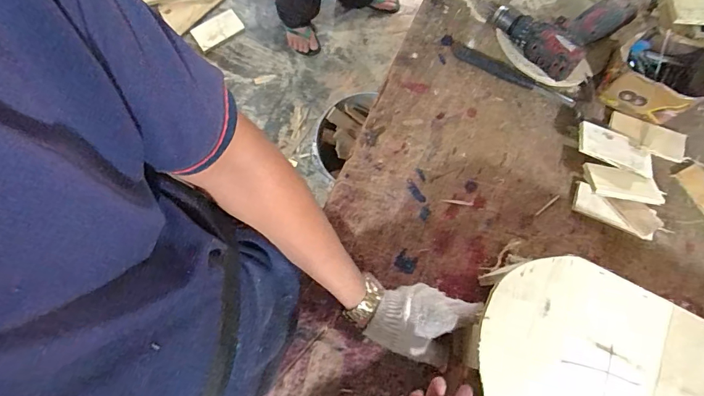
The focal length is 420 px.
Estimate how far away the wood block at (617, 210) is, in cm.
59.4
